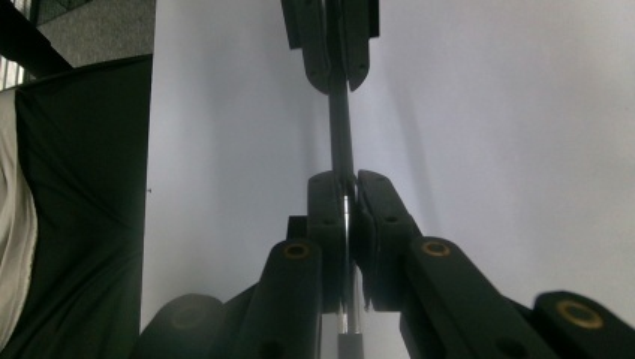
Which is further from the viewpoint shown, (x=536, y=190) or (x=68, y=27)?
(x=68, y=27)

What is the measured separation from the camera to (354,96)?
0.188 metres

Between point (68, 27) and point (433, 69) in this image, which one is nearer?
point (433, 69)

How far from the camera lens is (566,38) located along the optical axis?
0.602ft

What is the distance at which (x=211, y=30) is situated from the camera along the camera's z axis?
8.05 inches

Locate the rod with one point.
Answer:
(340, 126)

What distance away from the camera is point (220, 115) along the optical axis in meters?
0.193

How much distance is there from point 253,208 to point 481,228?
12.1 cm

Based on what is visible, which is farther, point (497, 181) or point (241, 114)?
point (241, 114)

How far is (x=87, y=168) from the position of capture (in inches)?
11.54

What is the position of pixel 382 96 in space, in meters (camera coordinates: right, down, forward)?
(0.038, -0.047, 0.186)

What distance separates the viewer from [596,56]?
0.591 ft

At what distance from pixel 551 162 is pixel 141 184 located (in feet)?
1.016

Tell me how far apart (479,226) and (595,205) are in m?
0.059

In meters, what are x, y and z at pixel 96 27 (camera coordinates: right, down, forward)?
(-0.717, -0.493, 1.052)

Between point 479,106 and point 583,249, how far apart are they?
8.8cm

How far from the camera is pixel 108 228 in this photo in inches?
11.28

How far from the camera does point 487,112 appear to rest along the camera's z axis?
179mm
